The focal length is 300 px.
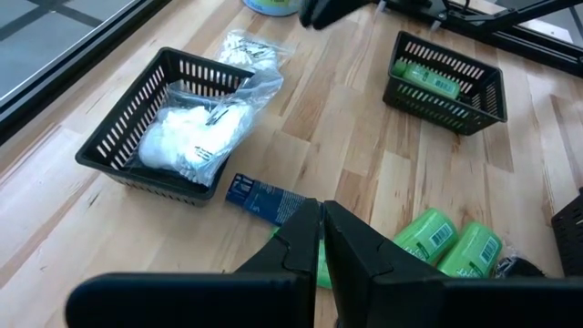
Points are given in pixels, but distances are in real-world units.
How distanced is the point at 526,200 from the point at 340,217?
394 mm

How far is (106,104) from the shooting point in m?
0.33

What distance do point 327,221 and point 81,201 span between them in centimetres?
26.9

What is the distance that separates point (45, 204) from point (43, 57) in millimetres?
1689

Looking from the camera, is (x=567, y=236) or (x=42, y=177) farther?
(x=567, y=236)

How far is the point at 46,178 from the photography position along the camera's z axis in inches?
10.72

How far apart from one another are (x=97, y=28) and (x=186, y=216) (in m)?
0.28

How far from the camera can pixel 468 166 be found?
0.38 metres

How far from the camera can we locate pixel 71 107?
0.32 meters

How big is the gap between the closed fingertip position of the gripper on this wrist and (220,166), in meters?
0.17

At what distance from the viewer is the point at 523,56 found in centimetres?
56.0

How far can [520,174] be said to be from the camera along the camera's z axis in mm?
388

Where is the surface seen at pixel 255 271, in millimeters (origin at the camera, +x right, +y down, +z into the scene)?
(-7, 21, 57)

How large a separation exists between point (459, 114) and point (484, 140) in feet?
0.23

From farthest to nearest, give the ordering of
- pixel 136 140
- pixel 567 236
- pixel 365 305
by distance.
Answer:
pixel 567 236, pixel 136 140, pixel 365 305

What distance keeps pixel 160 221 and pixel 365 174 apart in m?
0.22

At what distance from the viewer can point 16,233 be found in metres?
0.24

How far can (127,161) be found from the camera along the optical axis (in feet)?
0.93

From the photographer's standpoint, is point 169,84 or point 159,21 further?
point 159,21

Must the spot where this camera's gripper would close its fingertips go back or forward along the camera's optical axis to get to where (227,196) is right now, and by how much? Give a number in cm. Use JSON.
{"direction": "forward", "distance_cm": 16.7}

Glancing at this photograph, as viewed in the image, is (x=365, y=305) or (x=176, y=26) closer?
(x=365, y=305)

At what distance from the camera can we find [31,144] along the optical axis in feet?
0.94

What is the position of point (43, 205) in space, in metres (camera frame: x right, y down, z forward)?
(-0.222, 0.034, 0.259)

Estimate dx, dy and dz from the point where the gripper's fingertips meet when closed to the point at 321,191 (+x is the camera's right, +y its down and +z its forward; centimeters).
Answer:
(2.0, 0.8, 20.9)

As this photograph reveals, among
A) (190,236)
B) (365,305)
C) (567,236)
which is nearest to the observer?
(365,305)

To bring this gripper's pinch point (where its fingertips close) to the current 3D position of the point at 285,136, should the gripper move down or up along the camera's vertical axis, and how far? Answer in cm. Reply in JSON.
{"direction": "up", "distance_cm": 5.5}

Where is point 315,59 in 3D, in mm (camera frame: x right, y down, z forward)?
(33, -159, 438)
